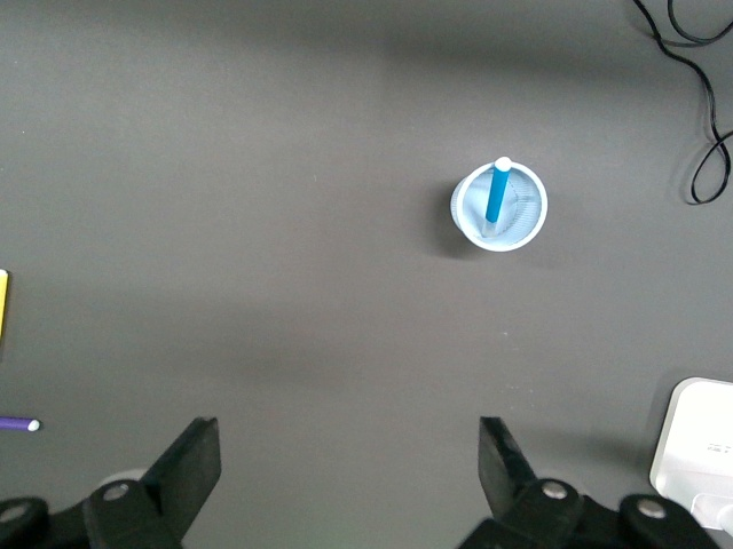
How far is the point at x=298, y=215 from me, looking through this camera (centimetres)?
About 55.6 centimetres

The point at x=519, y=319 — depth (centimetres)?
About 56.1 centimetres

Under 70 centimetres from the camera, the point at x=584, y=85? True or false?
True

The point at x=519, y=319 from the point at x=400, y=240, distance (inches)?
About 7.1 inches

